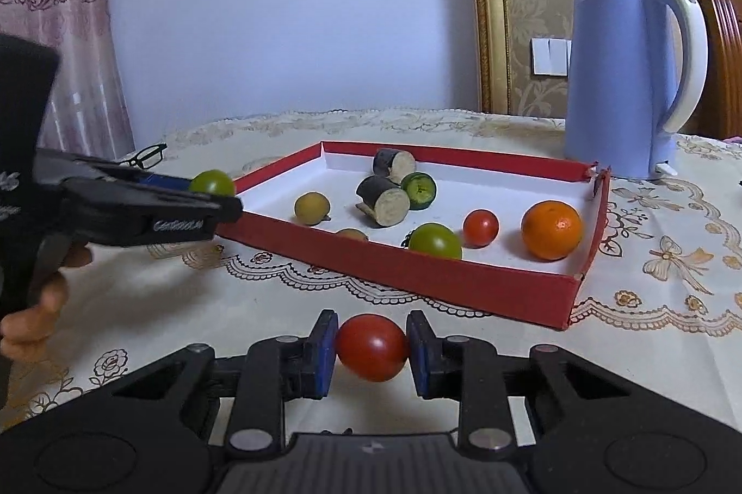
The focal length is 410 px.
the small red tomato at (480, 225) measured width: 2.6cm.
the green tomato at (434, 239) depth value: 24.9cm.
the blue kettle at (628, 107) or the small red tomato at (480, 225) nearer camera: The small red tomato.
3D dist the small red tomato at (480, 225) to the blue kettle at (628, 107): 24.6cm.
